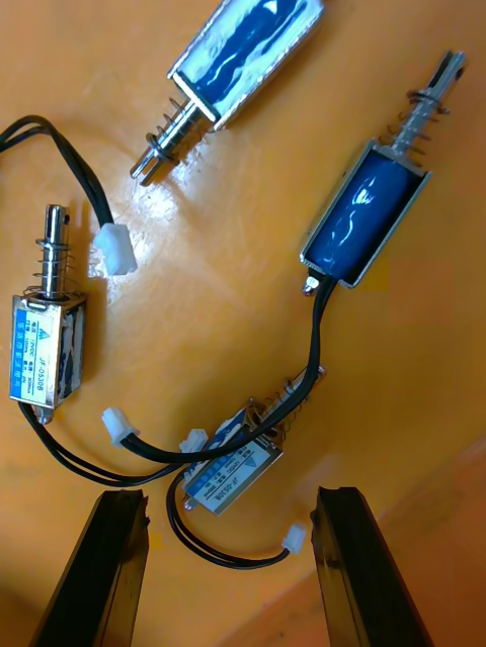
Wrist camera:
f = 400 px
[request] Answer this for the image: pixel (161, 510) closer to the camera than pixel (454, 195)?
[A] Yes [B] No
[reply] [B]
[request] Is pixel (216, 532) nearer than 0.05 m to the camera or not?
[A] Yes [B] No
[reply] [B]
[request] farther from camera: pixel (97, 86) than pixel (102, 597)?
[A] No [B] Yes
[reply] [B]
